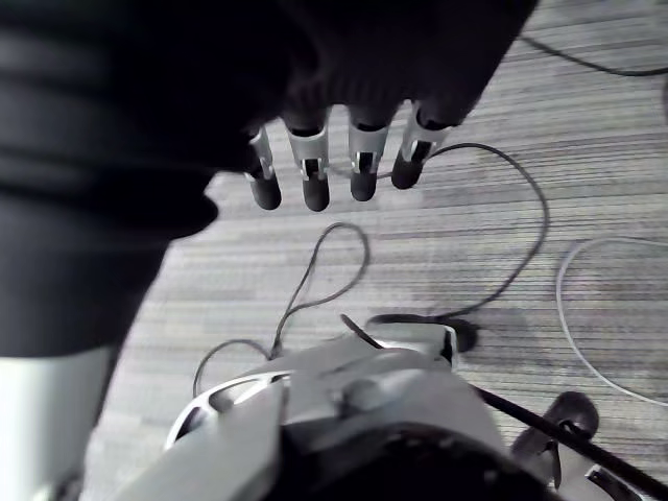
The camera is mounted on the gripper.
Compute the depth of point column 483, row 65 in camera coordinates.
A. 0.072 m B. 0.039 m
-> A
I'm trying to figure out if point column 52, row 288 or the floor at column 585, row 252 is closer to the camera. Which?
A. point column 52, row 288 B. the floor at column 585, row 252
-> A
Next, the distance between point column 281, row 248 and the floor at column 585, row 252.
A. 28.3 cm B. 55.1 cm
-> B
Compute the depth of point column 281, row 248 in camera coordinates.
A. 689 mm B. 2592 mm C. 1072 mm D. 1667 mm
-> A
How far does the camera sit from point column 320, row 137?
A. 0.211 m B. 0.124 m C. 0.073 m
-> B
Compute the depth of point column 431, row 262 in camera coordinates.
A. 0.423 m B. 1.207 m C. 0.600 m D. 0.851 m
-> C
